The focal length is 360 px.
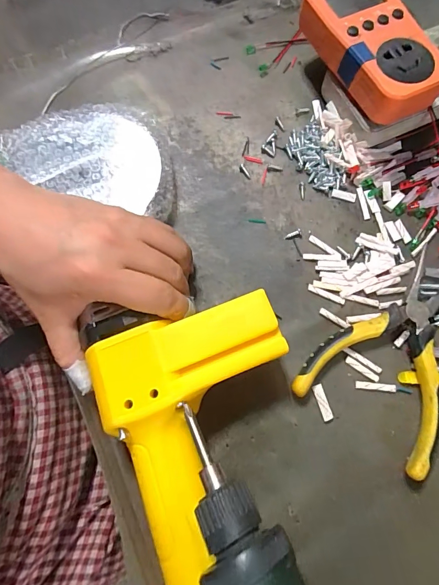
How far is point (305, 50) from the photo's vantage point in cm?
31.5

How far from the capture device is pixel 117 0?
1.099ft

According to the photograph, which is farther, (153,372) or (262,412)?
(262,412)

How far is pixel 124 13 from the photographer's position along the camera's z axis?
32.9cm

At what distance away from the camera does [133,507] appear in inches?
10.06

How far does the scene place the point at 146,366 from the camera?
0.217m

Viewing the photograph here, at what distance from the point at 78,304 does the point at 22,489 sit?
0.583 ft

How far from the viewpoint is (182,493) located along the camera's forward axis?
214mm

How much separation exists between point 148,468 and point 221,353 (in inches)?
2.90

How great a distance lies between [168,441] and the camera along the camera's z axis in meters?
0.219

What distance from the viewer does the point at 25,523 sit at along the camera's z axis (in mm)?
304

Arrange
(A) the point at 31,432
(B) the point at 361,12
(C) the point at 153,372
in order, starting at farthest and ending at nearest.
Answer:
(A) the point at 31,432, (B) the point at 361,12, (C) the point at 153,372

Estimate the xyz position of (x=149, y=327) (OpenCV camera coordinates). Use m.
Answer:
(-0.041, 0.019, 0.222)

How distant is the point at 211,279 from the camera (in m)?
0.279

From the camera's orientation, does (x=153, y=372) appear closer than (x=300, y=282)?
Yes

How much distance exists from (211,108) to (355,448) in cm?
29.4

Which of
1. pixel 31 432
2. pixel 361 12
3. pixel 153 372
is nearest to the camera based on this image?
pixel 153 372

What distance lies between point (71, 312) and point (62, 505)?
19.5 cm

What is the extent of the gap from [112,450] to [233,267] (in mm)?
149

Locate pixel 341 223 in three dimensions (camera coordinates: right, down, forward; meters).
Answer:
(0.100, -0.058, 0.281)

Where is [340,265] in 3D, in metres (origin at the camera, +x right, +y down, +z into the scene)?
(0.094, -0.023, 0.272)

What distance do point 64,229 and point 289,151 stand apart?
0.190 metres
